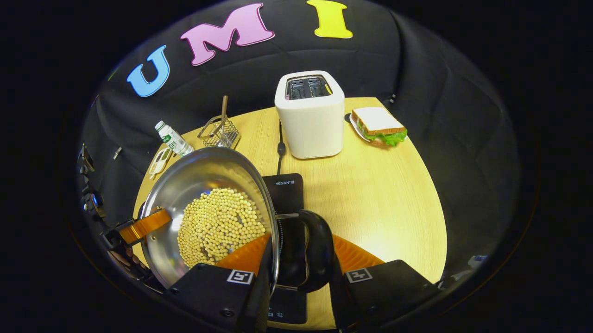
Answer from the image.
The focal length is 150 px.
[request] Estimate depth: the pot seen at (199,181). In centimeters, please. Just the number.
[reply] 21.9
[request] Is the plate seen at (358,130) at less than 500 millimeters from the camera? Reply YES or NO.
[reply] YES
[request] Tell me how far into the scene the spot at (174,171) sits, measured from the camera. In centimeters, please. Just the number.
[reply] 19.4
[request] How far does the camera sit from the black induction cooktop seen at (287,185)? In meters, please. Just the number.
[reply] 0.263
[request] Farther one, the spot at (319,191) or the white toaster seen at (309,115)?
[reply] spot at (319,191)
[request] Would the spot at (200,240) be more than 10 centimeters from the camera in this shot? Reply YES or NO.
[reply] YES
